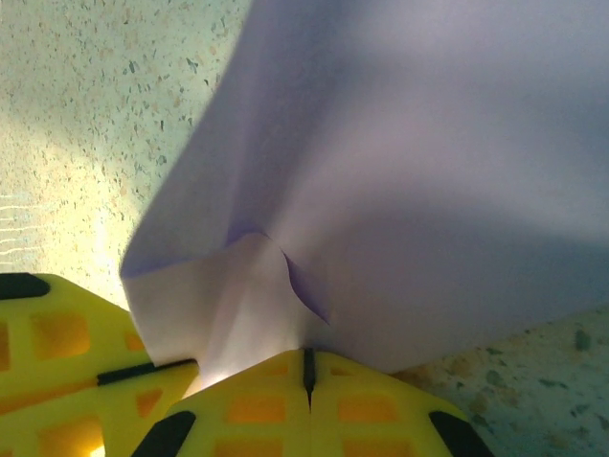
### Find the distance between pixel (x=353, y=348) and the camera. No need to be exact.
Close to 85 millimeters.

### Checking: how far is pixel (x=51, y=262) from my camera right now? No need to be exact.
About 245 millimeters from the camera.

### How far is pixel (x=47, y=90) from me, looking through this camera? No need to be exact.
Maybe 206 millimeters.

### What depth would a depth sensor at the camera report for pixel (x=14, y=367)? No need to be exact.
Estimated at 68 millimeters.

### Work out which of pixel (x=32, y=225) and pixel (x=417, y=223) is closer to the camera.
Pixel (x=417, y=223) is the nearer one.

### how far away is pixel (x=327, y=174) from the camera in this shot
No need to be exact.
Estimated at 84 millimeters.

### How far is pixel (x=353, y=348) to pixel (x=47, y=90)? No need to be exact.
Roughly 221 millimeters in a straight line.

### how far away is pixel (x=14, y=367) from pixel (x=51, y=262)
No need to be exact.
I'd say 210 millimeters.

